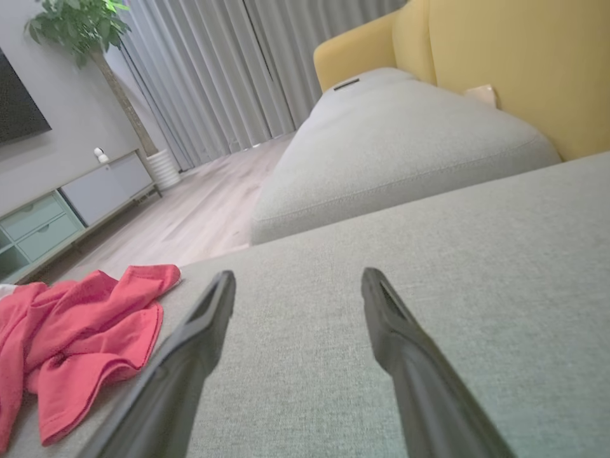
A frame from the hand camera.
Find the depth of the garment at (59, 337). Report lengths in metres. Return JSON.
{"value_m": 0.28}
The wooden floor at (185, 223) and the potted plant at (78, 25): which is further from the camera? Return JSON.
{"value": "potted plant"}
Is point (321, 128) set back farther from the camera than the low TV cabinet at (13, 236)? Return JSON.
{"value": false}
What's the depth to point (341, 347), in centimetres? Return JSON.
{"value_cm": 20}
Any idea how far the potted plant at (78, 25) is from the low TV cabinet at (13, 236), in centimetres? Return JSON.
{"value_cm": 202}
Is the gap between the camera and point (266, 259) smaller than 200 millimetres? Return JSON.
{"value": false}
